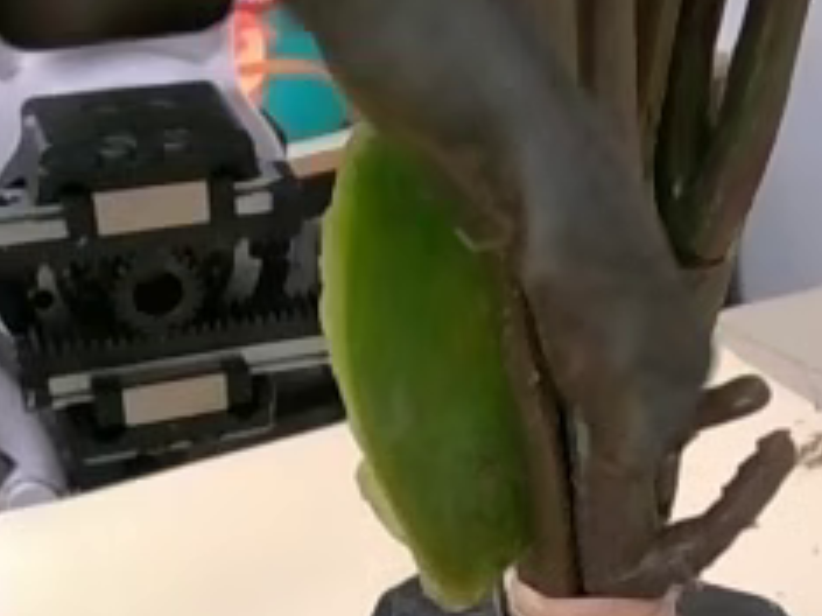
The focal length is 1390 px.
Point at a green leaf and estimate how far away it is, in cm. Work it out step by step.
Location: (414, 302)
Edges: (390, 144), (453, 605)
Size in pixels = sqrt((453 - 390)^2 + (605 - 144)^2) = 465 px
Real size: about 2.5 cm
Depth = focal length * real size / size in pixels = 1390 * 2.5 / 465 = 7.5 cm
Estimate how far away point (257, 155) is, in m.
0.233
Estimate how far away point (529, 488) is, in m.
0.075
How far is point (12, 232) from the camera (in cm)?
21.7
